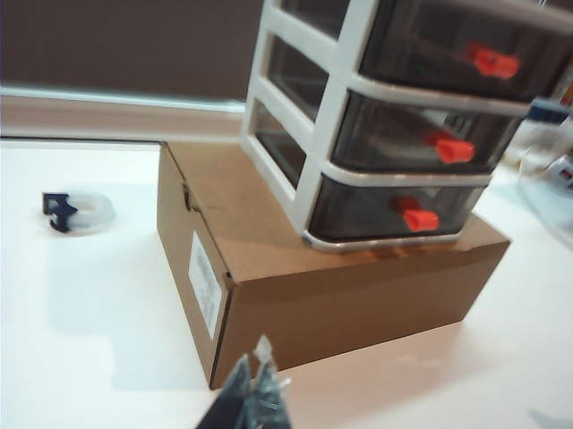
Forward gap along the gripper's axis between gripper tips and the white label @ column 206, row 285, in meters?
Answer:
0.134 meters.
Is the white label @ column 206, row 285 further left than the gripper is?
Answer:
Yes.
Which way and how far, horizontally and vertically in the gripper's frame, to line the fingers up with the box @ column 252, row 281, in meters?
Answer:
Left: 0.015 meters; down: 0.061 meters.
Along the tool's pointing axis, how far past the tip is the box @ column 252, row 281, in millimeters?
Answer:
113 millimeters.
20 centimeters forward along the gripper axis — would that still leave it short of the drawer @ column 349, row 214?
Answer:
No.
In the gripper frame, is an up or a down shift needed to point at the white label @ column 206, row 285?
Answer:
Down.
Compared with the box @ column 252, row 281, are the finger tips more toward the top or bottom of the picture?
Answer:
Bottom.
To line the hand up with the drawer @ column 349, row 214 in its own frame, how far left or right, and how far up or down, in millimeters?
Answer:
Right: 43 millimeters; down: 45 millimeters.
